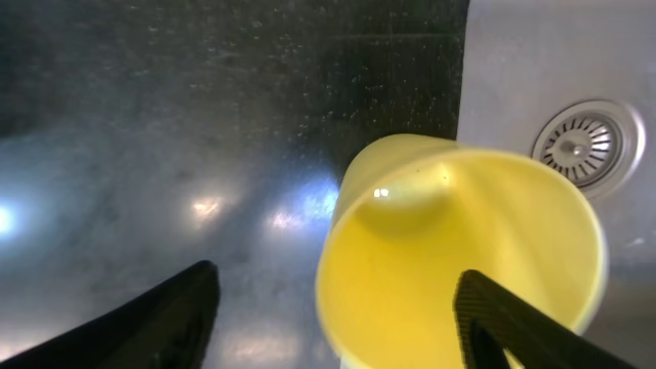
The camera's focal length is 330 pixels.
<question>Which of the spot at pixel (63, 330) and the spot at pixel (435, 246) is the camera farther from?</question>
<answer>The spot at pixel (63, 330).</answer>
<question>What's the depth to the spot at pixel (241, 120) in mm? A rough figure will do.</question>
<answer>164mm.</answer>
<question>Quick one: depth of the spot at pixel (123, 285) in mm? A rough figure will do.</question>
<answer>187mm.</answer>
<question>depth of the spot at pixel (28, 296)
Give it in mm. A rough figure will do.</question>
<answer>188mm.</answer>
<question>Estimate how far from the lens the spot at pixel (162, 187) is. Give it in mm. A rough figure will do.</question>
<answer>172mm.</answer>
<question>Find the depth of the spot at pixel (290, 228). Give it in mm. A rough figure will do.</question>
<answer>180mm.</answer>
